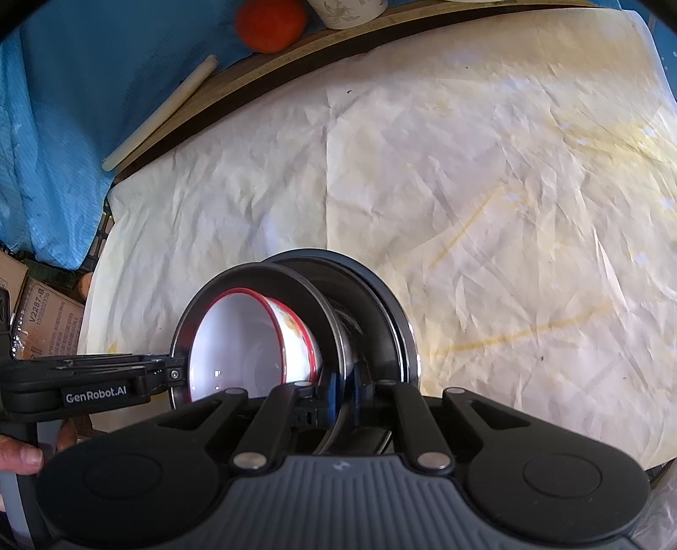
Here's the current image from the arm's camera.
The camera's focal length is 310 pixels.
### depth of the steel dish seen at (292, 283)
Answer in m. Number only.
0.150

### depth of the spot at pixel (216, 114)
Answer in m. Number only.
0.332

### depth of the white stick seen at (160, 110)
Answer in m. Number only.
0.296

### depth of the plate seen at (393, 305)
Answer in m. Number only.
0.171

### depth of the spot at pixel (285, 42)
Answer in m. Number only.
0.226

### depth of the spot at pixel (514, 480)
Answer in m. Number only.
0.045

